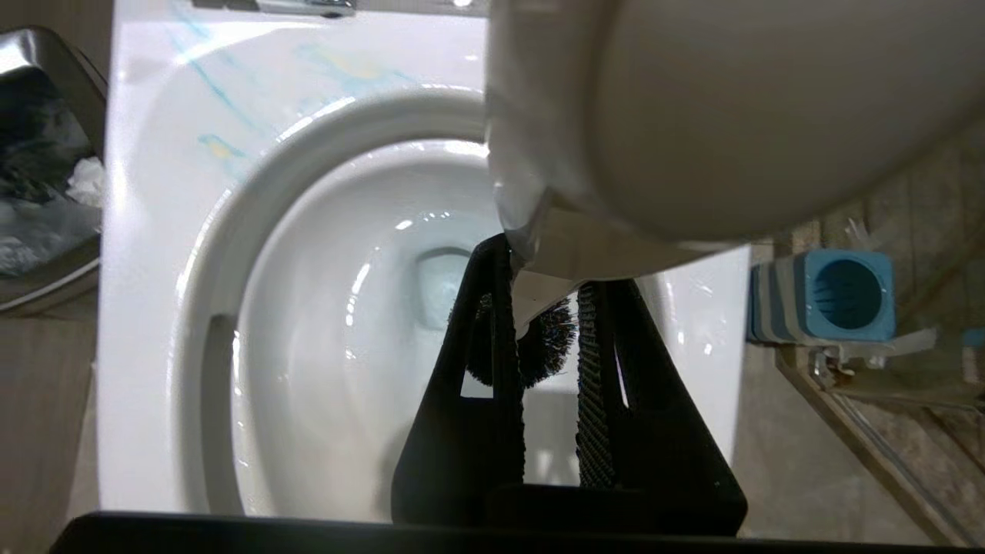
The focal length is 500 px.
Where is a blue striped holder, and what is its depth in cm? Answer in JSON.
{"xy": [822, 301], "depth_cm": 55.5}
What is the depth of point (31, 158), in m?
0.50
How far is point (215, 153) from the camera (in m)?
0.29
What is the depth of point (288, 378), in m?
0.38
